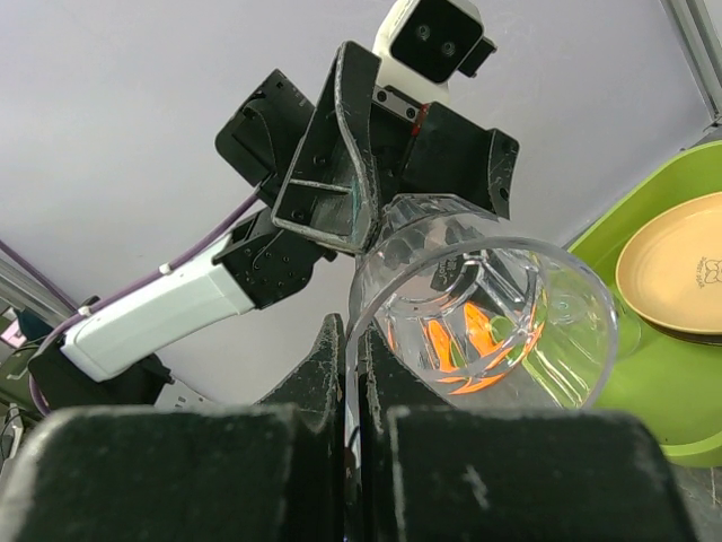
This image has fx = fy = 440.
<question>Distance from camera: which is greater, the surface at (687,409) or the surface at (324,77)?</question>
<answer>the surface at (324,77)</answer>
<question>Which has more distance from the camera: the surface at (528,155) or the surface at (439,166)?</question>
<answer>the surface at (528,155)</answer>
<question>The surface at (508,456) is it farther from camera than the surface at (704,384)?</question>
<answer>no</answer>
